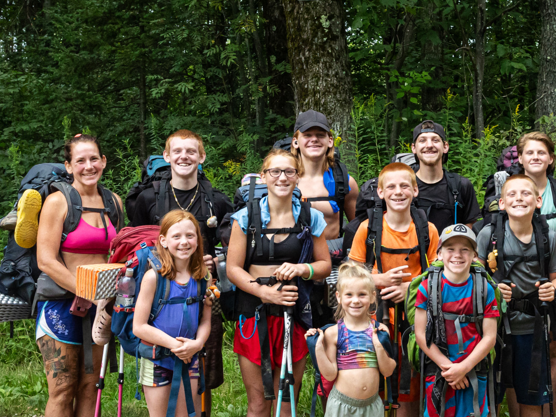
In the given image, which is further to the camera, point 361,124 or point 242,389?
point 361,124

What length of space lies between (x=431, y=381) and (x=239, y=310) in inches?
47.5

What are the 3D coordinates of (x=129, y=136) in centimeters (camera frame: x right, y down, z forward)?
(-216, -107, 1259)

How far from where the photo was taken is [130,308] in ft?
15.6

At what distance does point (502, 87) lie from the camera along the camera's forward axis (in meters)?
10.5

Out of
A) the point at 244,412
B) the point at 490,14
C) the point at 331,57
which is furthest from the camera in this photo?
the point at 490,14

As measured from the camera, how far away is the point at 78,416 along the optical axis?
17.4ft

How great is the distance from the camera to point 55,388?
16.8 feet

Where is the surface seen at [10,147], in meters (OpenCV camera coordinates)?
(-3.43, -0.79, 11.29)

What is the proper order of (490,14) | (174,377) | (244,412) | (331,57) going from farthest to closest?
(490,14) → (331,57) → (244,412) → (174,377)

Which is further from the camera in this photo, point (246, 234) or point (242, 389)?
point (242, 389)

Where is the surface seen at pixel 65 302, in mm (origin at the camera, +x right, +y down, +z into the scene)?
(-1224, 548, 5075)

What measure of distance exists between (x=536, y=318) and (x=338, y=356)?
4.20 ft

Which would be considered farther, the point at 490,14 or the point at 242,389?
the point at 490,14

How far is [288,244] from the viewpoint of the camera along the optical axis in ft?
16.1

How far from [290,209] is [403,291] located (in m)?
0.83

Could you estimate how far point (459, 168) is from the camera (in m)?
8.95

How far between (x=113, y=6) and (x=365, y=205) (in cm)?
850

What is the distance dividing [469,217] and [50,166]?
8.76ft

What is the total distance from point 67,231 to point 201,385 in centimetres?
120

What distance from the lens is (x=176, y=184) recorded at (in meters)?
5.25

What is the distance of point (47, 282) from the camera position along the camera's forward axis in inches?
198

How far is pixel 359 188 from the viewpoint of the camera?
20.6 ft
